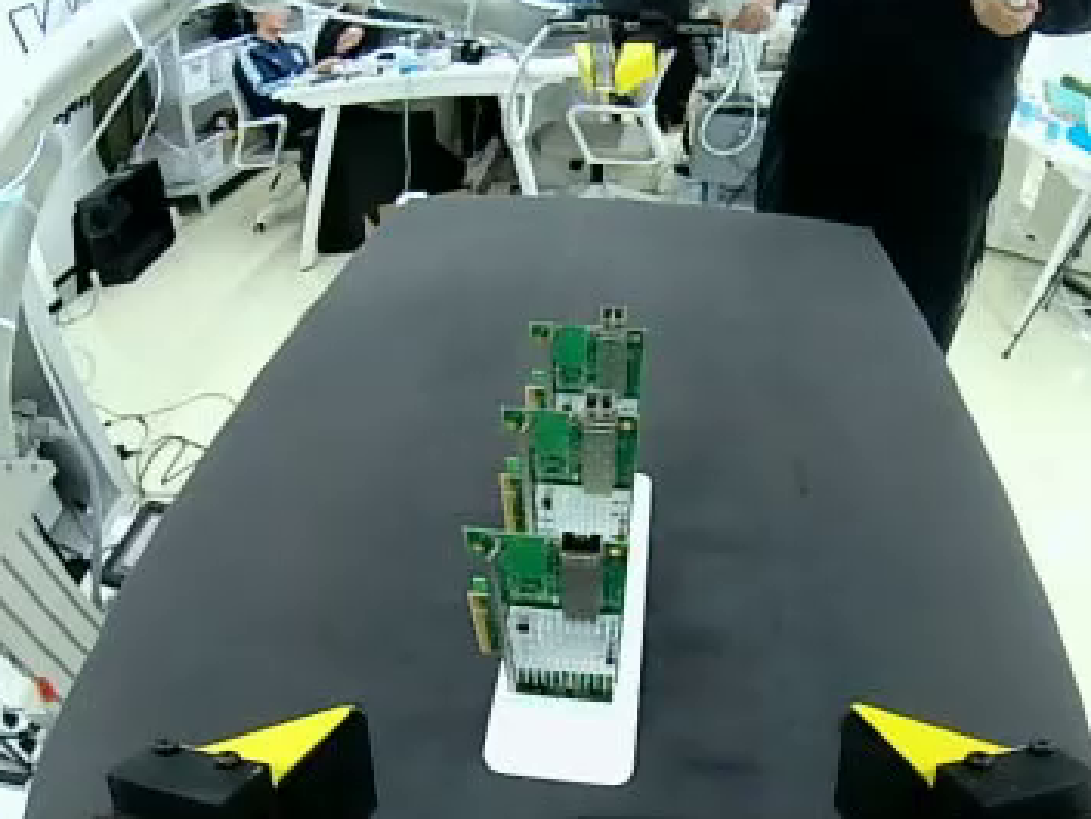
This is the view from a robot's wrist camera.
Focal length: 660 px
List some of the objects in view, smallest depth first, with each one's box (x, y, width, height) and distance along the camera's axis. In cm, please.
- green circuit board: [464, 528, 163, 90]; 25.2 cm
- green circuit board: [501, 408, 139, 86]; 30.4 cm
- white plastic tray: [485, 473, 167, 315]; 33.1 cm
- green circuit board: [529, 309, 117, 93]; 35.2 cm
- white desk: [272, 56, 306, 213]; 177.2 cm
- white office chair: [226, 68, 65, 164]; 254.9 cm

